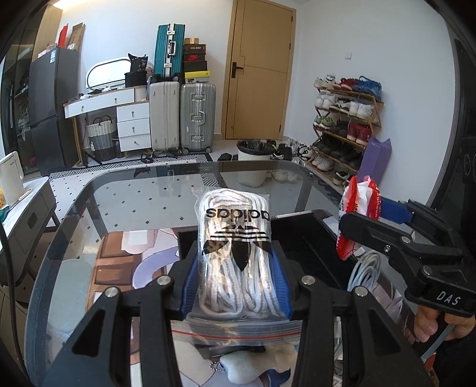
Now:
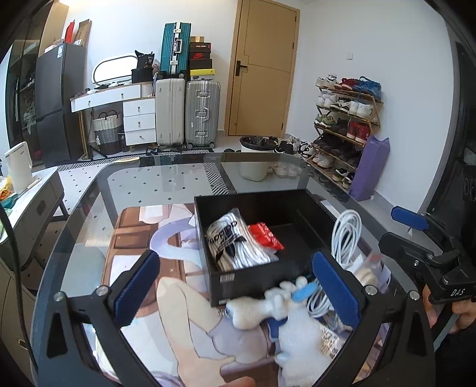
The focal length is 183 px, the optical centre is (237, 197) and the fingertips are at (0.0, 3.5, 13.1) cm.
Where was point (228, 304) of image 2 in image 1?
[222, 358]
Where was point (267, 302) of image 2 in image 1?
[267, 355]
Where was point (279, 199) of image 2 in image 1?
[280, 224]
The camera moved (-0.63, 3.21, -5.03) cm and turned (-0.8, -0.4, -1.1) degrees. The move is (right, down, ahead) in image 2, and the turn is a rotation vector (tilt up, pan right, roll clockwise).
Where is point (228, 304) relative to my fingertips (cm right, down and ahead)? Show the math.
Same point in image 1: (222, 358)
Lens distortion: too large to triangulate
Estimated depth ≈ 17.1 cm
Right of the camera ≈ -1.0 cm
Down from the camera ≈ 11.3 cm
Offset = (right, down, depth) - fingertips = (-1.0, 11.3, 17.1) - (0.0, 3.5, 13.1) = (-1.0, 7.8, 4.0) cm
Is that point where the fingertips would close? no
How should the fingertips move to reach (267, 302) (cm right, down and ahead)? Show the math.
Same point in image 1: (267, 355)
Lens distortion: too large to triangulate
Estimated depth ≈ 17.1 cm
Right of the camera ≈ 3.2 cm
Down from the camera ≈ 11.1 cm
Offset = (right, down, depth) - fingertips = (3.2, 11.1, 17.1) - (0.0, 3.5, 13.1) = (3.2, 7.6, 4.0) cm
Is that point where the fingertips would close? no
